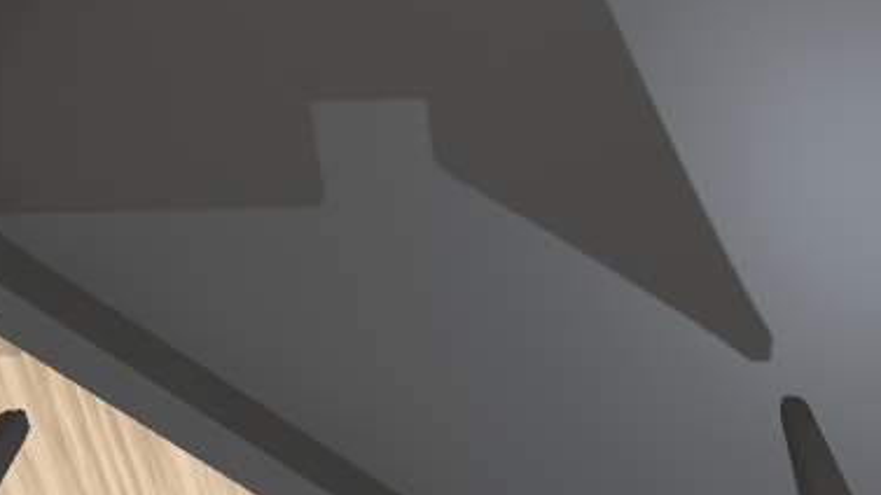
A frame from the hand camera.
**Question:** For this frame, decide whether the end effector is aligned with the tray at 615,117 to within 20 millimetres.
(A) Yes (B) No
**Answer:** (B) No

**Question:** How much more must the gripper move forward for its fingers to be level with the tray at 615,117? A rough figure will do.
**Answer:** 10 millimetres

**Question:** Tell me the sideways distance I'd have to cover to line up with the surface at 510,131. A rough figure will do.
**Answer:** 14 millimetres to the right

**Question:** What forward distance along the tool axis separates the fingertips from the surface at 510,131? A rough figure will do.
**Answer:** 9 millimetres

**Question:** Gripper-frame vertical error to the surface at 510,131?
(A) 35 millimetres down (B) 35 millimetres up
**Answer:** (B) 35 millimetres up

